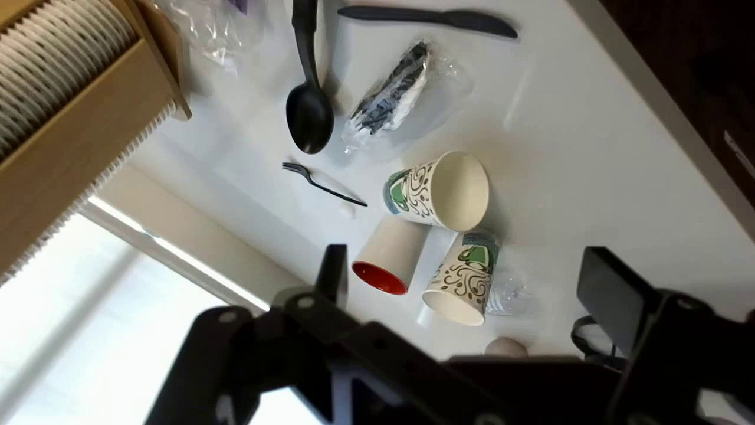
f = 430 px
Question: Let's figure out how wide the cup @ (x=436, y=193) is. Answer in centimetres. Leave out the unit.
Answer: 7.7

